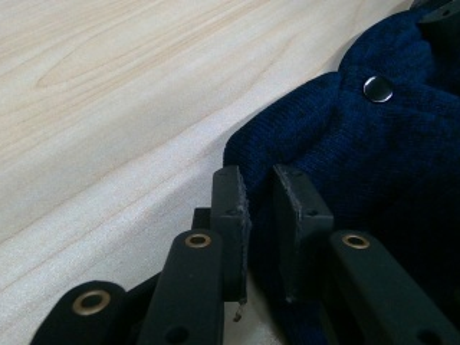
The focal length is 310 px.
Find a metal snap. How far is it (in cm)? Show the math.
Pixel: (377, 88)
Opposite edges: (362, 89), (393, 89)
Size in pixels = 393 - 362 = 31 px
Real size: about 1.1 cm
Depth = focal length * real size / size in pixels = 310 * 1.1 / 31 = 11.0 cm
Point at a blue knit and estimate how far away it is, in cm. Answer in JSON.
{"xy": [429, 166], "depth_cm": 9.6}
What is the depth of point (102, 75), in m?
0.135
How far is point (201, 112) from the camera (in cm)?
13.4
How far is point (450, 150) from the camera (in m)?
0.096
